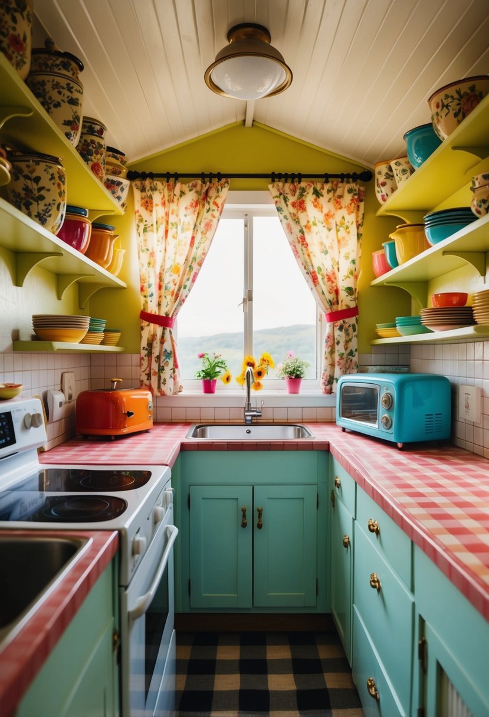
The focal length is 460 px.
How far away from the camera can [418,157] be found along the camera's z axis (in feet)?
6.02

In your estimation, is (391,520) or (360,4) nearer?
(391,520)

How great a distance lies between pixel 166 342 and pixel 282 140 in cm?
138

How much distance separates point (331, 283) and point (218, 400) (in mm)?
942

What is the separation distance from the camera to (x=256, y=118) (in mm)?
2645

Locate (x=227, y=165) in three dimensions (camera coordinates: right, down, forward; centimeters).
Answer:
(-10, -114, 270)

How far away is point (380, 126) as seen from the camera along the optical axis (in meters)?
2.29

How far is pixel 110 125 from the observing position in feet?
7.45

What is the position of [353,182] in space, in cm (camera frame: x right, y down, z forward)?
(64, -103, 266)

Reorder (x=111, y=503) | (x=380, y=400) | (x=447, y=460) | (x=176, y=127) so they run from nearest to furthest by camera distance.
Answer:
(x=111, y=503), (x=447, y=460), (x=380, y=400), (x=176, y=127)

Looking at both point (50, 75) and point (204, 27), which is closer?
point (50, 75)

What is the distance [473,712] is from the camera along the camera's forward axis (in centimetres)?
82

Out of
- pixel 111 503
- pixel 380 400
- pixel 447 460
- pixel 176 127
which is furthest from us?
pixel 176 127

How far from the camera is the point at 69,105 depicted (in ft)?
4.88

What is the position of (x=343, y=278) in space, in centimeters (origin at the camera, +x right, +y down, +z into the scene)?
(57, -46, 264)

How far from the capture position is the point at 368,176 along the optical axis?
2.67 metres

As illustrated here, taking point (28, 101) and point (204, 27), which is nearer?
point (28, 101)

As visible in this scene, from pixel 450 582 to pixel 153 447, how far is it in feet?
4.31

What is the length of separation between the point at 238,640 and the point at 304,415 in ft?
3.89

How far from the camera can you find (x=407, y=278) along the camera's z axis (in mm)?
2371

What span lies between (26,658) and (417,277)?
226 cm

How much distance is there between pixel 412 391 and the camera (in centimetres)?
192

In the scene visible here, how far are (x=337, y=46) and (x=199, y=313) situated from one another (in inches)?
60.9
